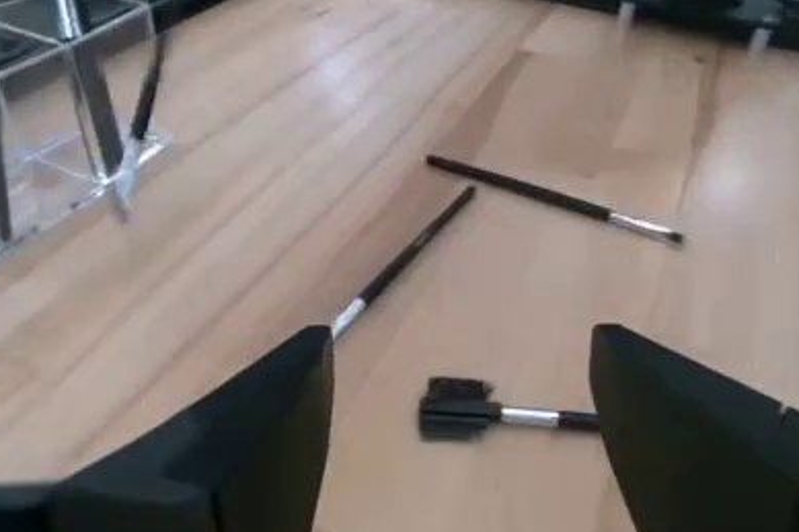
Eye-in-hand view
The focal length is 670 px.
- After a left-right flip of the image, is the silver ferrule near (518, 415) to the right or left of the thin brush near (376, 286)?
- left
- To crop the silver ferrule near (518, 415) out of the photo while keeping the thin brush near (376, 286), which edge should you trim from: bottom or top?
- bottom
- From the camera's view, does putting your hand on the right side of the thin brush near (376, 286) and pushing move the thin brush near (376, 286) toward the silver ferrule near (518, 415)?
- no
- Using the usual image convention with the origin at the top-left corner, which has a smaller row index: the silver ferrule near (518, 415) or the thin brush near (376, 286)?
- the thin brush
